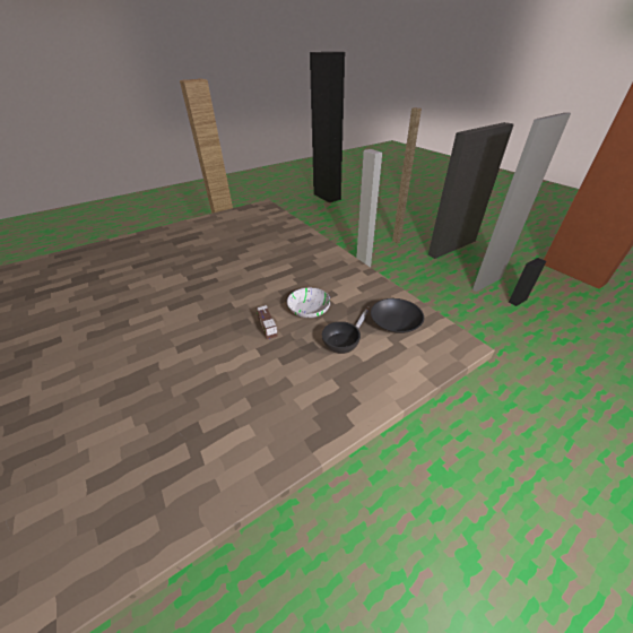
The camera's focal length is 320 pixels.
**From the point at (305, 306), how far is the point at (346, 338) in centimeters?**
16

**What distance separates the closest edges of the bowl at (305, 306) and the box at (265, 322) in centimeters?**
5

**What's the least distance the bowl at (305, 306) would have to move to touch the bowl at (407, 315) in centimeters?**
11

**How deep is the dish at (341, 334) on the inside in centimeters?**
3

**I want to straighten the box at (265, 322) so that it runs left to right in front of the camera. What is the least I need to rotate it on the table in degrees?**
68

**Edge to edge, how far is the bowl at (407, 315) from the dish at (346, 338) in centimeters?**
5

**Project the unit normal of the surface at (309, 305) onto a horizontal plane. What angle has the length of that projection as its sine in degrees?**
0

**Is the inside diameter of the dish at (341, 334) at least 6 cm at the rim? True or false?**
True.

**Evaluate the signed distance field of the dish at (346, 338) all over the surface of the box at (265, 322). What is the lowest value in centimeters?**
11

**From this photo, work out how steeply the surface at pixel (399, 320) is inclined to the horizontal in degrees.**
1

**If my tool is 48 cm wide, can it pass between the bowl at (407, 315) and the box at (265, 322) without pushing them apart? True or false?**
False.

